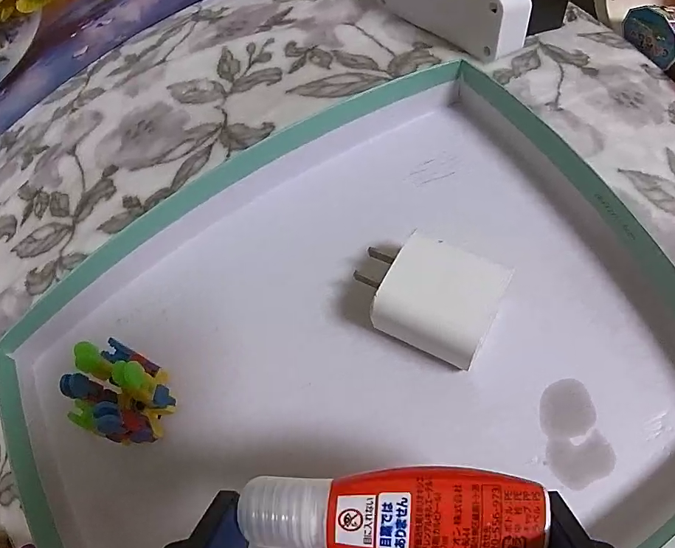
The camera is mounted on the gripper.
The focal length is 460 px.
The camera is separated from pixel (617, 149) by 215 mm.
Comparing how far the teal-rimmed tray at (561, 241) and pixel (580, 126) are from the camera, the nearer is the teal-rimmed tray at (561, 241).
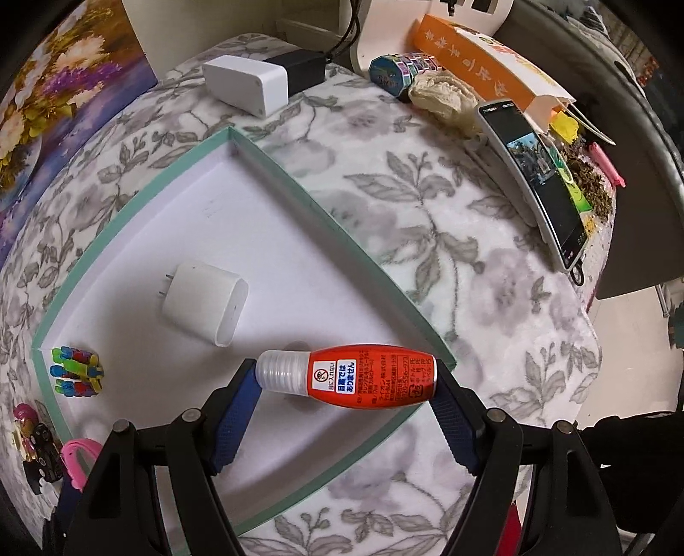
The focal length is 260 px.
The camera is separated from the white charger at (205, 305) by 131 mm.
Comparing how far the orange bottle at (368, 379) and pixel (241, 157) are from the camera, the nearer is the orange bottle at (368, 379).
